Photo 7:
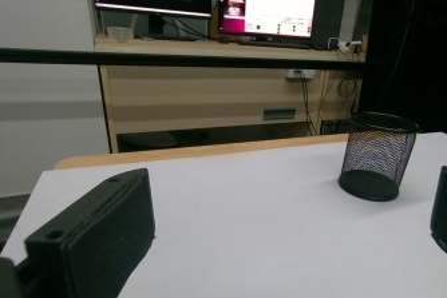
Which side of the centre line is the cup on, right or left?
Right

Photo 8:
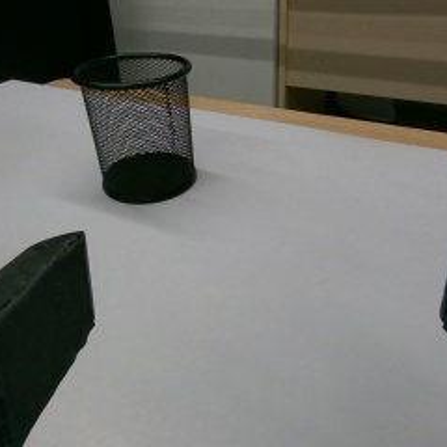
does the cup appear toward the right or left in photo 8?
Left

